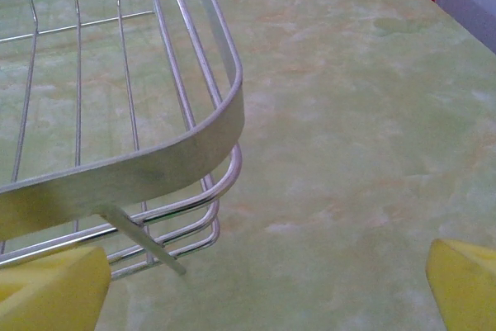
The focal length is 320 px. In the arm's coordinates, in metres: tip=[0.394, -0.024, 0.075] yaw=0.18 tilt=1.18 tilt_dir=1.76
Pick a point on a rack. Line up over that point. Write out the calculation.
Rack: at (41, 200)
Where the gripper would land: (270, 314)
Gap right in the image ~ -0.041 m
Gap up in the image ~ -0.006 m (as if seen from straight overhead; perspective puts the point's pixel above the landing spot)
Image right, in the arm's axes = (cos(yaw), sin(yaw)) = (cos(0.18), sin(0.18)) = (0.984, 0.179)
Image up, in the arm's axes = (-sin(yaw), cos(yaw)) = (-0.179, 0.984)
Move = gap right * image right + gap up * image up = -0.041 * (0.984, 0.179) + (-0.006) * (-0.179, 0.984) = (-0.039, -0.013) m
Goal = tip + move = (0.394, -0.024) + (-0.039, -0.013) = (0.355, -0.037) m
Distance to move = sqrt((-0.039)**2 + (-0.013)**2) = 0.041 m
Lined up to begin with (within 0.02 m)? 0.041 >= 0.02, so no
